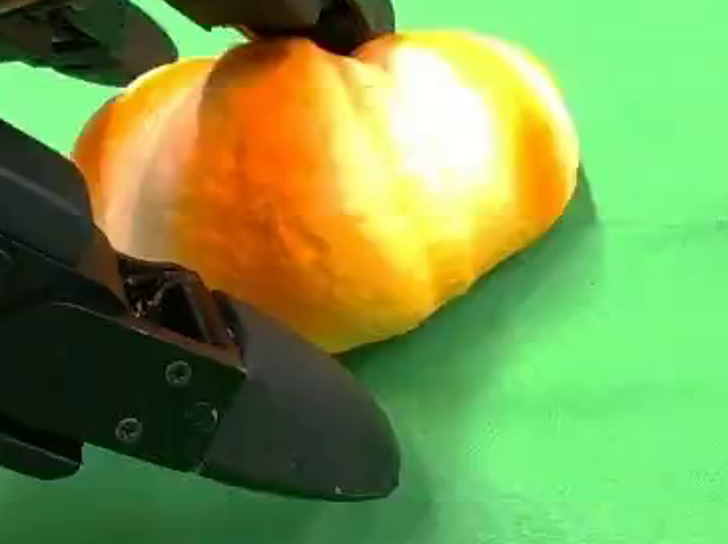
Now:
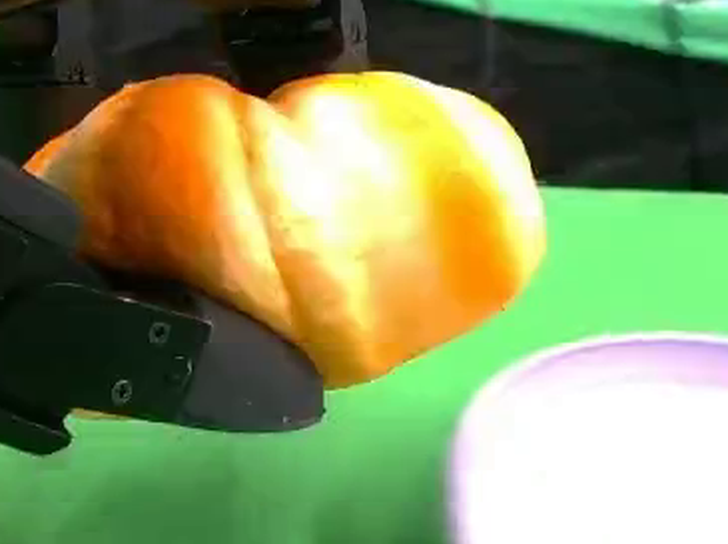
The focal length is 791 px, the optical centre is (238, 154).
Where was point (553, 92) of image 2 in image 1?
out of view
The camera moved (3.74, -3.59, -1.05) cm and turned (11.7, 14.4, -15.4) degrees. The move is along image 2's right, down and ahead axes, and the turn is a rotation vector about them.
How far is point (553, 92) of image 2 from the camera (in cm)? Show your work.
Match in image 1: out of view, so can't triangulate
Depth ≈ 78.0 cm
